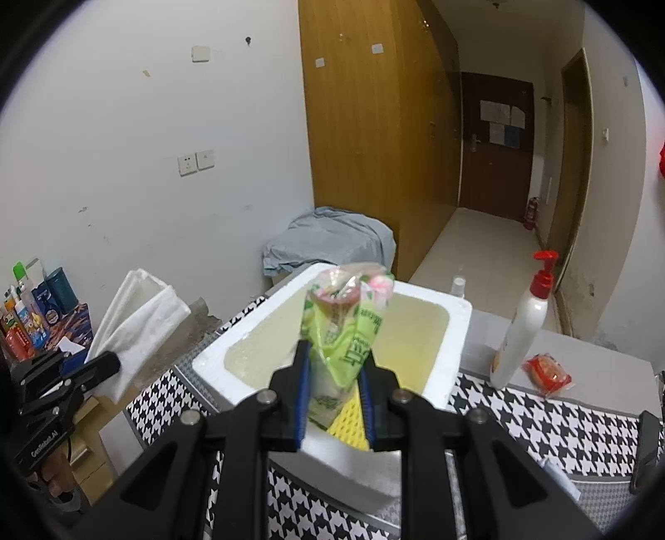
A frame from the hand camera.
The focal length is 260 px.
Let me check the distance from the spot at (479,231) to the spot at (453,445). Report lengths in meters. 3.07 m
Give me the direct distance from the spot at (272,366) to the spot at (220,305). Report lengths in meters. 1.11 m
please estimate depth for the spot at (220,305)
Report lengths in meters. 1.21 m
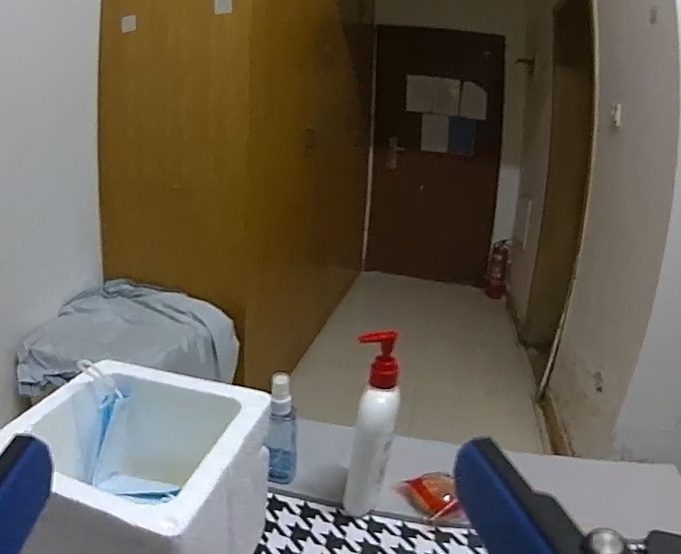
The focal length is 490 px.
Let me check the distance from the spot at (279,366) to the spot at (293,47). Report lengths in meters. 1.34 m
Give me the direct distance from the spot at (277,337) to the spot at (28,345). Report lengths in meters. 1.03 m
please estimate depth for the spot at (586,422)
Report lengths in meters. 1.57 m
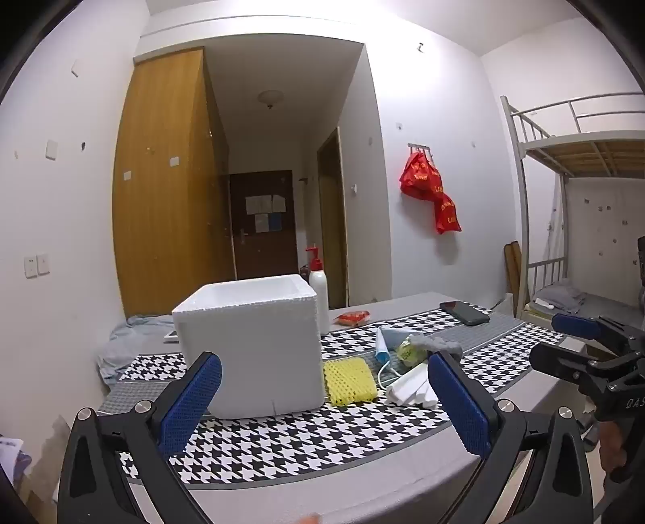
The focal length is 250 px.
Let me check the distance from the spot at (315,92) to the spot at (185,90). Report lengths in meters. 1.53 m
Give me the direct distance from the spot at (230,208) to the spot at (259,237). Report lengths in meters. 0.69 m
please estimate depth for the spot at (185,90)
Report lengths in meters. 1.12 m
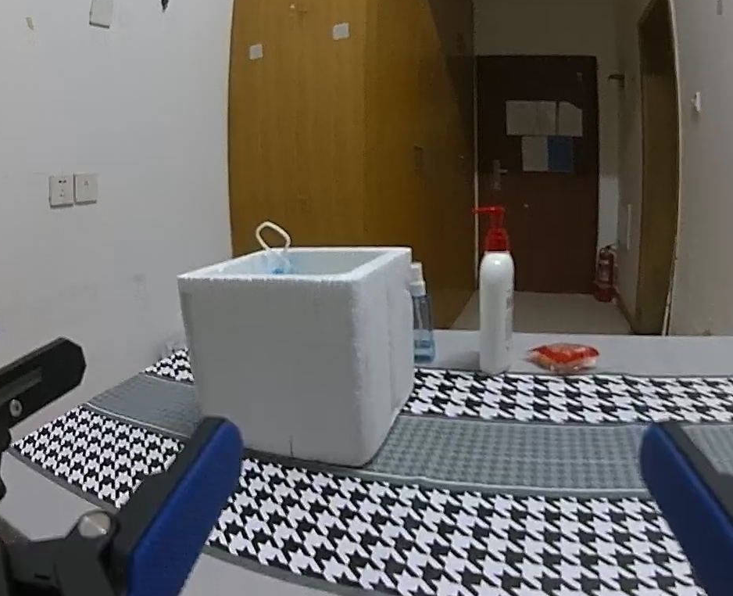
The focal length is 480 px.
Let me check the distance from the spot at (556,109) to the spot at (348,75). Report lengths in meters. 2.68 m
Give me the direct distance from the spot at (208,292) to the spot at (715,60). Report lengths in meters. 1.80 m
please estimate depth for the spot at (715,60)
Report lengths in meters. 1.22 m
